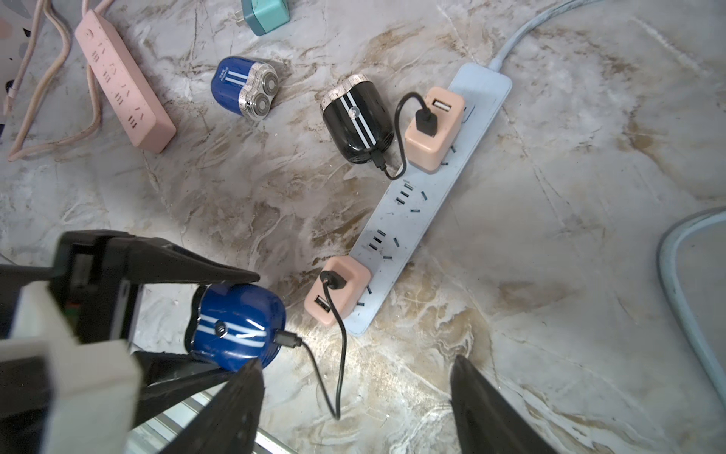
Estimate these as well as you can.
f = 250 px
[INFO] in-plane offset from the tool axis to the light-blue power strip located at 414,196: 4 centimetres to the right, then 2 centimetres up
[INFO] the teal USB charger separation from fingertips: 34 centimetres
[INFO] left/right shift for the pink power strip located at 145,118: 25 centimetres to the left
[INFO] gripper move to the adapter located at 427,147 (L/R, U/D, F/B): 4 centimetres to the right, then 6 centimetres up, then 10 centimetres forward
[INFO] axial distance tip to the light-blue power strip located at 414,196: 13 centimetres
[INFO] the pink power strip located at 145,118 distance along gripper axis: 25 centimetres
